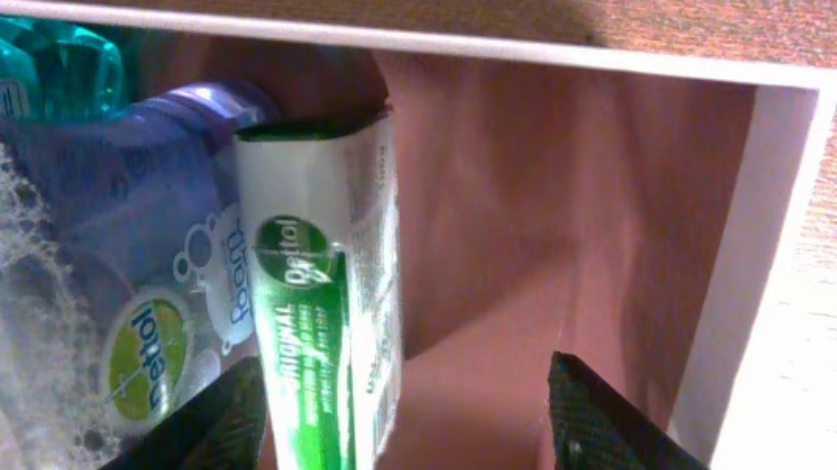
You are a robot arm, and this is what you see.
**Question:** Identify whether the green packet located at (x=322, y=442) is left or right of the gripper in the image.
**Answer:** It's left for the green packet located at (x=322, y=442).

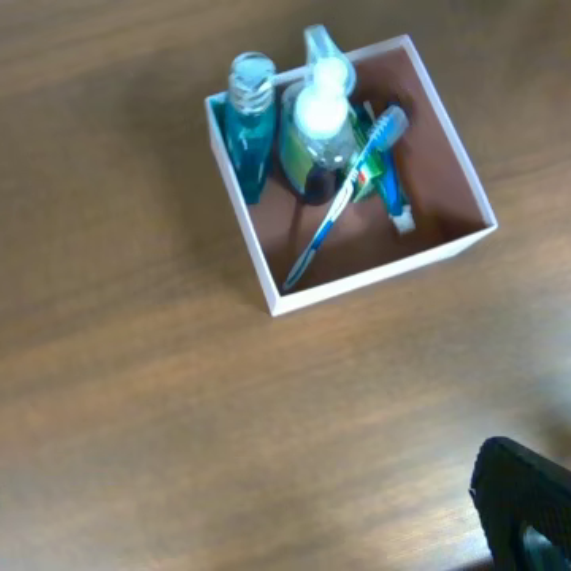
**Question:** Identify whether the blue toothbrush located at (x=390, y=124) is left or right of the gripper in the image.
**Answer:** It's right for the blue toothbrush located at (x=390, y=124).

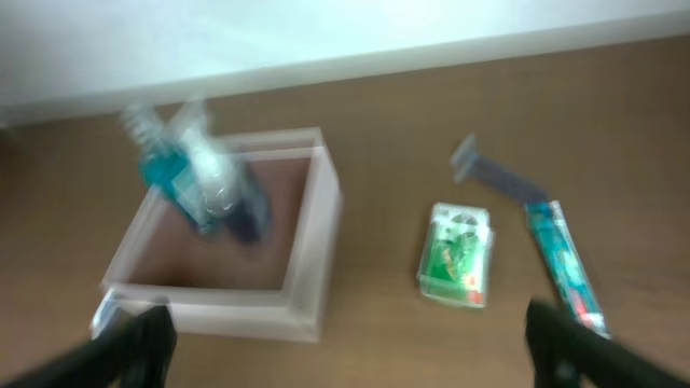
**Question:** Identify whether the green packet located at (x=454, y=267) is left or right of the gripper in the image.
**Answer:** It's right for the green packet located at (x=454, y=267).

